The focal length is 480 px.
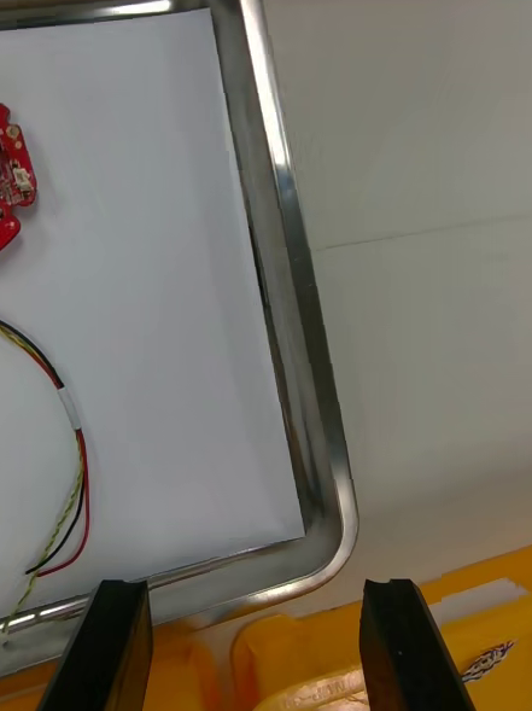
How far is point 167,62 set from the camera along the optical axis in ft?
0.809

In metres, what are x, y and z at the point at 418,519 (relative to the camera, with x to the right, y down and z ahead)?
(0.101, 0.109, 0.315)

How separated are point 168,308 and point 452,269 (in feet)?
0.585

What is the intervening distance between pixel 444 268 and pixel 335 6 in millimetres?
162

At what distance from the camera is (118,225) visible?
25.0 centimetres

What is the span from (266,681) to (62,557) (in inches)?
5.16

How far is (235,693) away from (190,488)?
0.439ft

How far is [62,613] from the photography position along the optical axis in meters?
0.262

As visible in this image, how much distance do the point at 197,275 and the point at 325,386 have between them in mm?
92

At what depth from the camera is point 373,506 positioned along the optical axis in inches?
12.08

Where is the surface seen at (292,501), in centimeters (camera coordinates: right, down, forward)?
(1.6, 8.9, 29.0)

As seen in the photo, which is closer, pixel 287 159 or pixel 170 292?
pixel 287 159

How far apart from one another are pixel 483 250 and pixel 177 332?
19.9cm

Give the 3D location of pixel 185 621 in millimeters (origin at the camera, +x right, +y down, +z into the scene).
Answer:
(-44, 145, 254)

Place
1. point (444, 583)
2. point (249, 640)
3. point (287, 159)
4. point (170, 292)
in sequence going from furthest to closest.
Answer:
point (444, 583) → point (249, 640) → point (170, 292) → point (287, 159)

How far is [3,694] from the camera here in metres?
0.236

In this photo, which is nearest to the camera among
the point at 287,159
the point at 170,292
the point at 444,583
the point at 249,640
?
the point at 287,159

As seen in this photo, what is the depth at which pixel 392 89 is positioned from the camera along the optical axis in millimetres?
280

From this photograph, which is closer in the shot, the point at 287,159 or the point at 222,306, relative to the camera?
the point at 287,159

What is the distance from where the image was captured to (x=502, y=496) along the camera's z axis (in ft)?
1.077

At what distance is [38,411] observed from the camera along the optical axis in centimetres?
25.1

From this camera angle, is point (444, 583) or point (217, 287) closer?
point (217, 287)

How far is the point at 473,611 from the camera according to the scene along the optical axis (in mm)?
292
